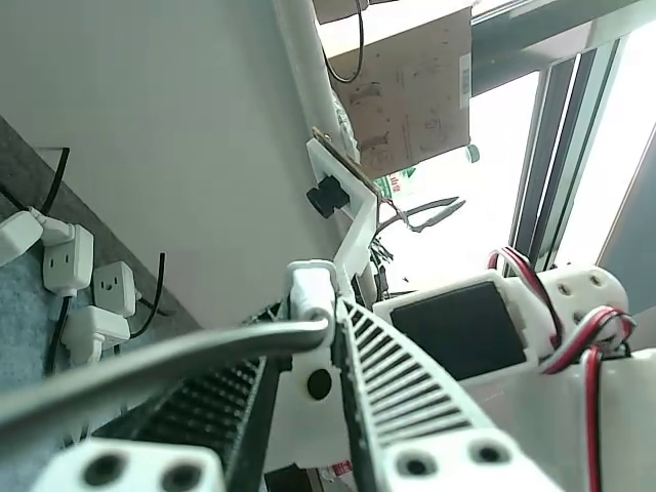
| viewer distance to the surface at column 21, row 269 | 0.318 m |
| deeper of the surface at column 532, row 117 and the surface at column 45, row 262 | the surface at column 532, row 117 |
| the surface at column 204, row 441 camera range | 0.082 m |
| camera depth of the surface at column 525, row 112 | 1.099 m |
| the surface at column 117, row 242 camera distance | 0.496 m |
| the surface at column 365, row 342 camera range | 0.113 m |
